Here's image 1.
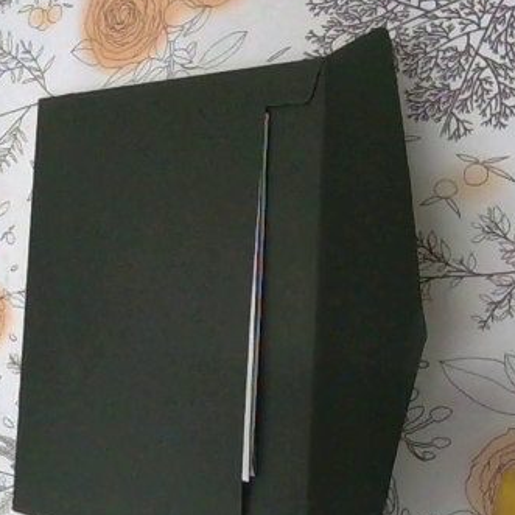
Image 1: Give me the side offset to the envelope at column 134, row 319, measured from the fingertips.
Left by 19 mm
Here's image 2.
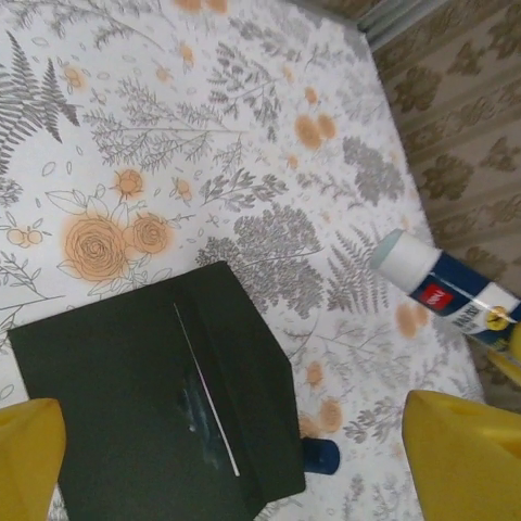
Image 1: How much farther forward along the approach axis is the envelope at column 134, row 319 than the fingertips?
About 132 mm
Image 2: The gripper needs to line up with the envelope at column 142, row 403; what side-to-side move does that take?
Left by 51 mm
